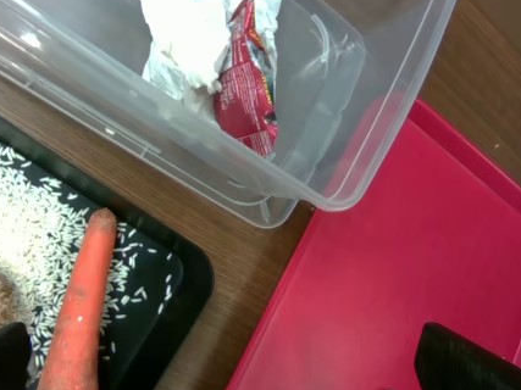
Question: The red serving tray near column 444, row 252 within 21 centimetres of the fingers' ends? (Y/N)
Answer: N

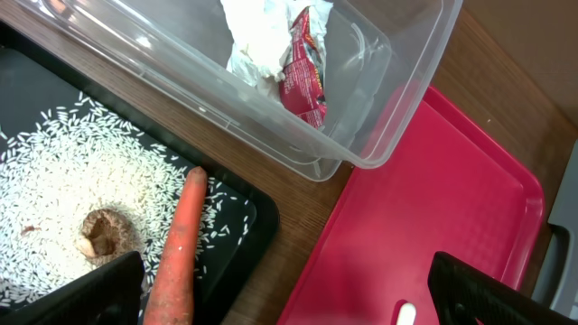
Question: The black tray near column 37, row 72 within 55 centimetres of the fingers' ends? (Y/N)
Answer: Y

